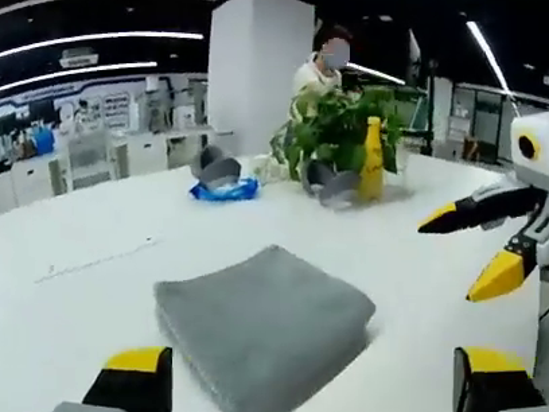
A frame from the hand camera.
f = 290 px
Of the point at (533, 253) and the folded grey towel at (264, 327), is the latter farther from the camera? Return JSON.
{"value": true}
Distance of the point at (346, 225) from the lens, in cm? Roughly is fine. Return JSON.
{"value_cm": 55}
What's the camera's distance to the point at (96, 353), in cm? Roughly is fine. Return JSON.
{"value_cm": 23}
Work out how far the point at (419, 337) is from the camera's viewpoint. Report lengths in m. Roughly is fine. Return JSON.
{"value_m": 0.25}
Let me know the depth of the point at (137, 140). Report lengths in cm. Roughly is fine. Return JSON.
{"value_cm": 248}
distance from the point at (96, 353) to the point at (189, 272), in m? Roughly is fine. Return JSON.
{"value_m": 0.19}
